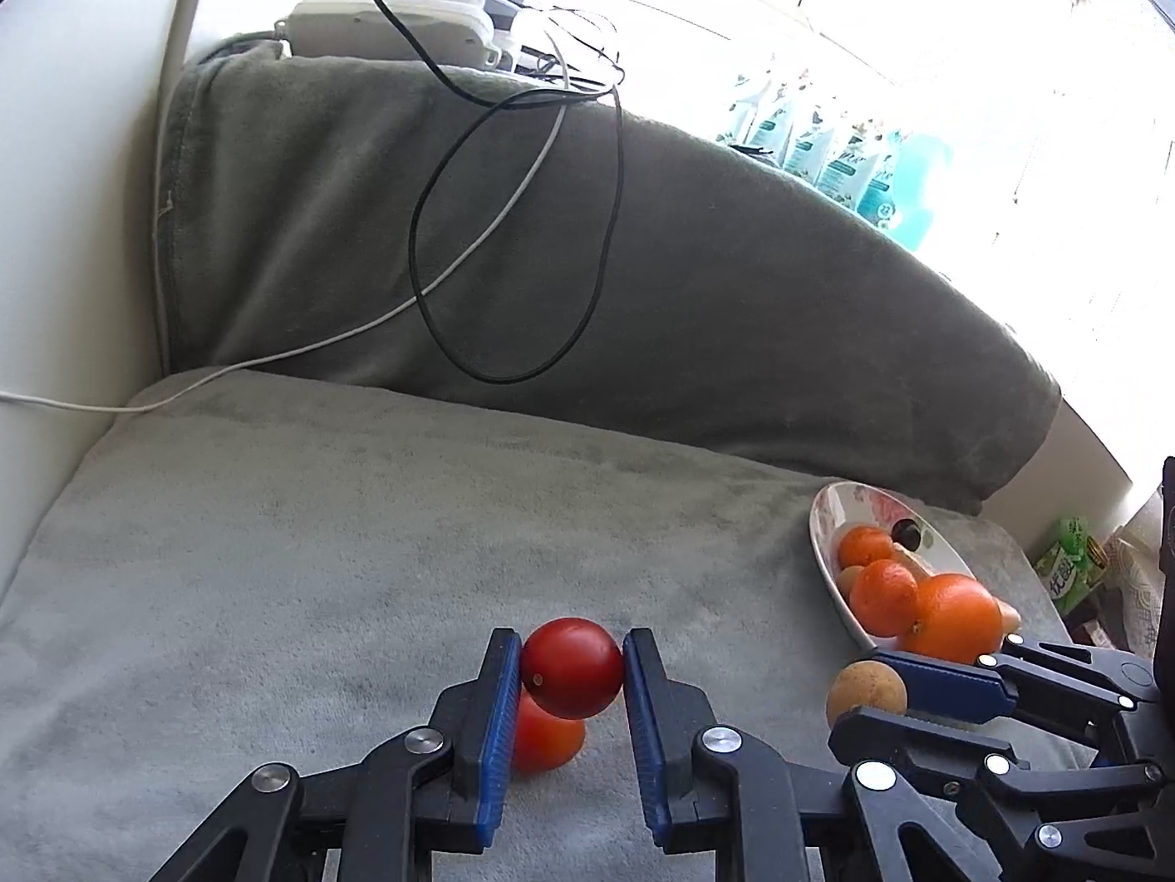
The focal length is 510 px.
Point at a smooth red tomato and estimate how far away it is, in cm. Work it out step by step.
Pixel: (571, 666)
Endpoints: (538, 627), (605, 706)
Apparent span = sqrt((605 - 538)**2 + (706 - 627)**2) = 104 px
Real span ~ 2.5 cm
Distance = focal length * real span / apparent span = 510 * 2.5 / 104 = 12.3 cm
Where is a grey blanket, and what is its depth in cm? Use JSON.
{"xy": [271, 564], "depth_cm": 18.3}
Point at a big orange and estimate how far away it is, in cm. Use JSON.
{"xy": [958, 625], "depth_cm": 20.9}
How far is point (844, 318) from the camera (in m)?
0.307
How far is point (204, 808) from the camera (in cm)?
10.9
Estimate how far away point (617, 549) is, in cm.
25.2
